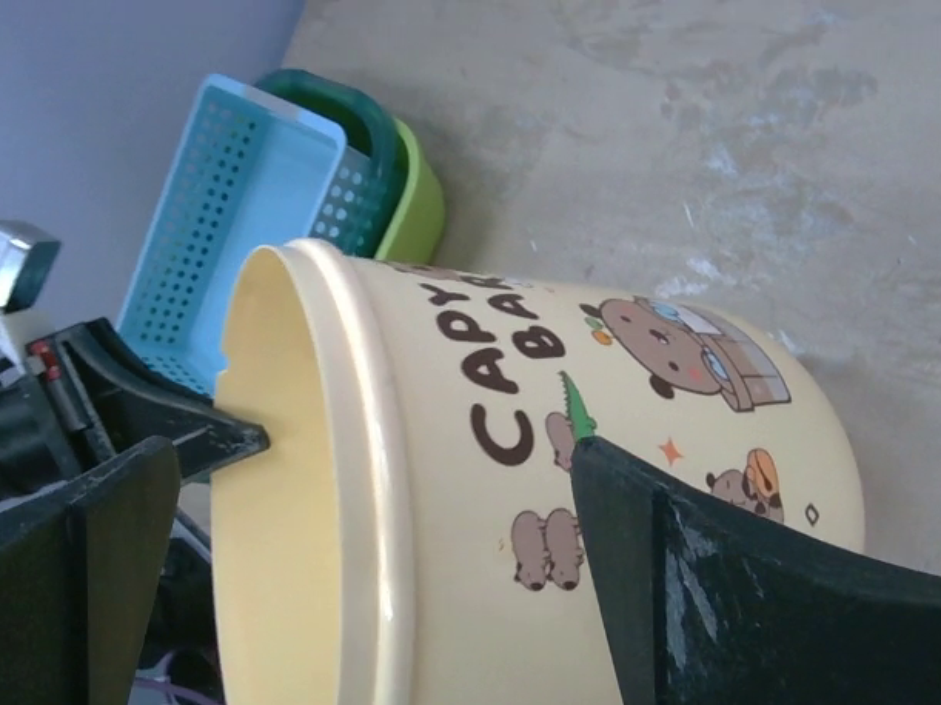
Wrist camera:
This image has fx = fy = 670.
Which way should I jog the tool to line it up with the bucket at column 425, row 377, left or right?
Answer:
right
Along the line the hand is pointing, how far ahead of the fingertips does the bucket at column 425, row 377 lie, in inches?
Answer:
1.6
